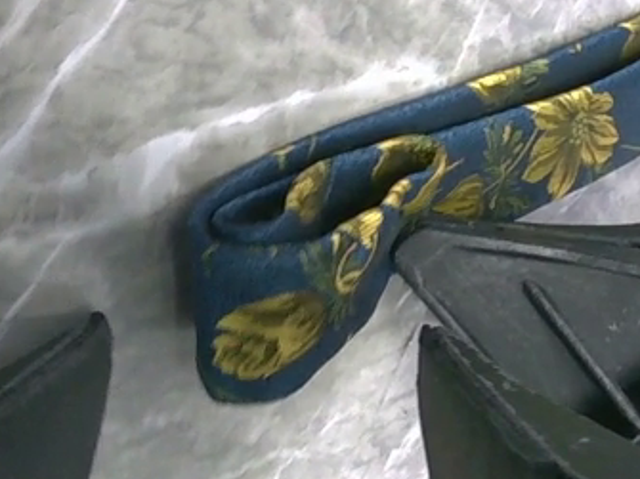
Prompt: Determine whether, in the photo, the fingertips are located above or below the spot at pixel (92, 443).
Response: above

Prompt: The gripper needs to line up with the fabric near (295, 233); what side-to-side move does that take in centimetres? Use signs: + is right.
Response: +0.7

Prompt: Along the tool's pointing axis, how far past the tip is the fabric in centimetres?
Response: 2.5

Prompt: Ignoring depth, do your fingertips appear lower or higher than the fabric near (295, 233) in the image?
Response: lower

